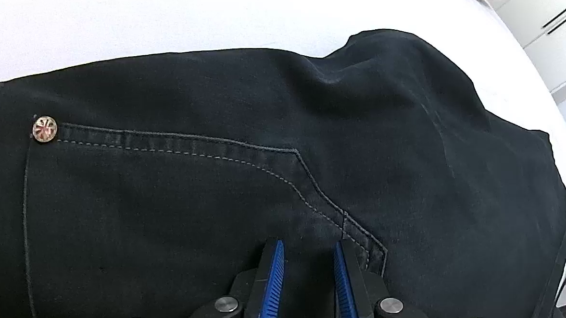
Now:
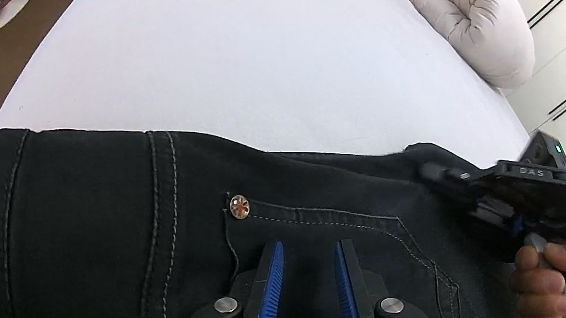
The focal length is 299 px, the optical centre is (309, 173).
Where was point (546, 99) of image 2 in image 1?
[538, 12]
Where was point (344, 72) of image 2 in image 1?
out of view
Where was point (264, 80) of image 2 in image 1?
[149, 20]
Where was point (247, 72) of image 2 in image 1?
[130, 17]
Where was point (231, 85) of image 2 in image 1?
[106, 38]
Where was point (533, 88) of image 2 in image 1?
[522, 0]
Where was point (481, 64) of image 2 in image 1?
out of view
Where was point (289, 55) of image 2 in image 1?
out of view
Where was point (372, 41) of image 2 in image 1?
out of view
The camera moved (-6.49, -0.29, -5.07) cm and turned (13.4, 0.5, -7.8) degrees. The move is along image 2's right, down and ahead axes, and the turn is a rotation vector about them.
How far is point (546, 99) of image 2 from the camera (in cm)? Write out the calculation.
Match in image 1: (538, 12)
Lens distortion: too large to triangulate
Depth ~ 193.0 cm
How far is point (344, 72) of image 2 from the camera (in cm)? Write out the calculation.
Match in image 1: out of view, so can't triangulate
Depth ~ 33.3 cm
